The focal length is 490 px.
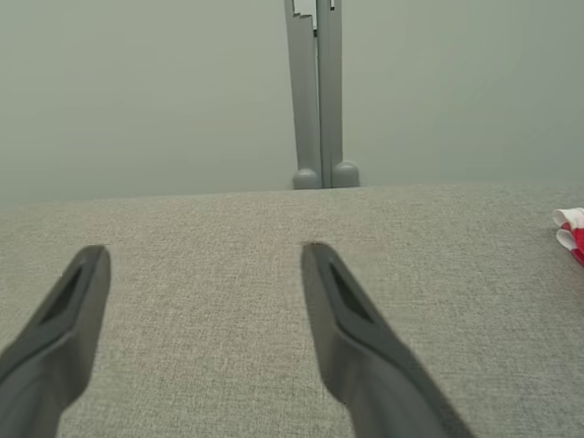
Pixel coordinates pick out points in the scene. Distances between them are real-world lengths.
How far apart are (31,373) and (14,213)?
42.2 cm

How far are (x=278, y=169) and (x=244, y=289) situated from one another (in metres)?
0.450

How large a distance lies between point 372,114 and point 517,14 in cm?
19.6

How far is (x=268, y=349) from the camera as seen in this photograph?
0.258 meters

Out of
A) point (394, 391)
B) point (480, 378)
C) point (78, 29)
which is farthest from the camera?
point (78, 29)

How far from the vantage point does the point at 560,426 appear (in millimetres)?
224

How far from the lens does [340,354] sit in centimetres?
8.8

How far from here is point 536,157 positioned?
2.377ft

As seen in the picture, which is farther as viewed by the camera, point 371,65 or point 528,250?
point 371,65

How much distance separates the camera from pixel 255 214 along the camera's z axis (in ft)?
1.288

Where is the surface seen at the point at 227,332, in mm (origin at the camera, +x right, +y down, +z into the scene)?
(-35, 63, 268)

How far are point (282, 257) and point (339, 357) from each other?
24.4cm

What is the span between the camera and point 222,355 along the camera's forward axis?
25.4cm

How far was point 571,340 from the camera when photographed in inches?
10.45

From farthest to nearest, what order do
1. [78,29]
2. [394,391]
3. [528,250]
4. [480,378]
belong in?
[78,29] → [528,250] → [480,378] → [394,391]

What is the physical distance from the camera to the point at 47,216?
41.5cm

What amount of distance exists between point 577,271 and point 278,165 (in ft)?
1.547

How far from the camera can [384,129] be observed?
27.99 inches

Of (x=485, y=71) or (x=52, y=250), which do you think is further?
(x=485, y=71)

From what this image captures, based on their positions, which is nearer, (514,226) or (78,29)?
(514,226)

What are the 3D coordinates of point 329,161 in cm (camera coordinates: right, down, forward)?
(5.2, -8.4, 73.7)

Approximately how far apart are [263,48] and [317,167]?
19.1cm

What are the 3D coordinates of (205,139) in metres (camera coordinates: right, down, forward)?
(-0.128, -0.119, 0.711)
